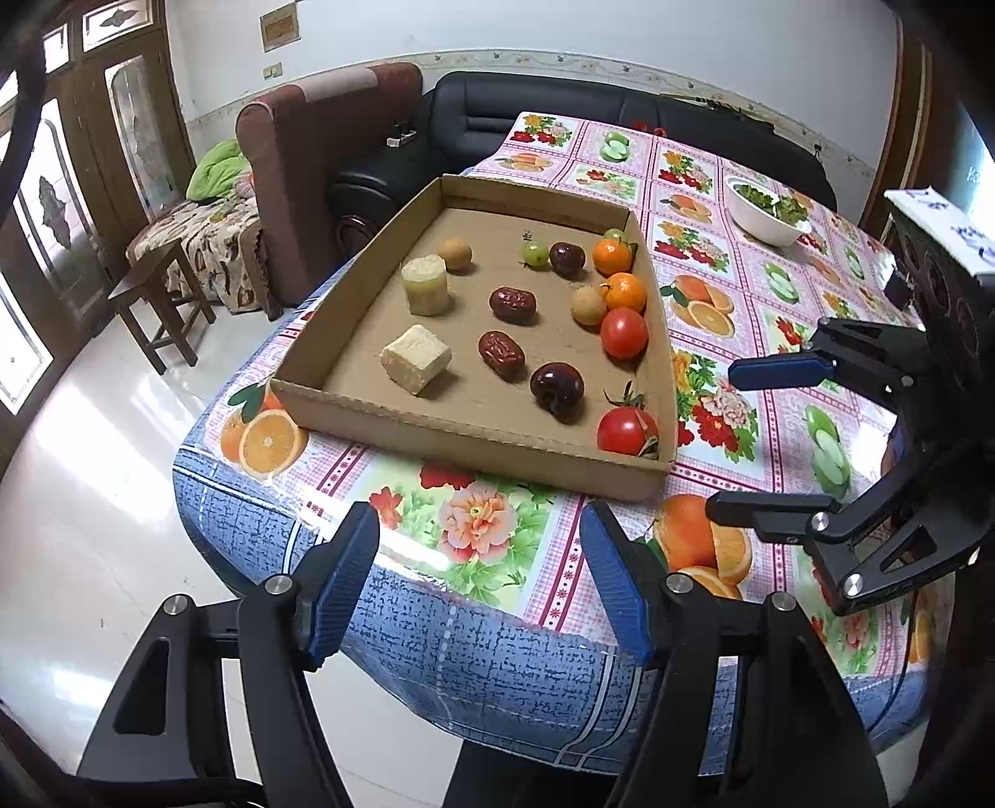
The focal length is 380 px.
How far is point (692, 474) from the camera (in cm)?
19.5
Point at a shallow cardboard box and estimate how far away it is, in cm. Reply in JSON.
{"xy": [367, 408], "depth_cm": 17.0}
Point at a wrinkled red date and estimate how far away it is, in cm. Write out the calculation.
Position in the image: (502, 355)
Edge pixels: (483, 335), (520, 372)
Apparent size = sqrt((520 - 483)^2 + (372 - 335)^2) = 52 px
Real size: about 3.2 cm
Distance = focal length * real size / apparent size = 380 * 3.2 / 52 = 23.4 cm
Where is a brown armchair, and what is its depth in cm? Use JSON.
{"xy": [316, 122], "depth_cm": 96.7}
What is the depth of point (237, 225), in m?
1.270
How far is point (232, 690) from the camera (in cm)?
65.1
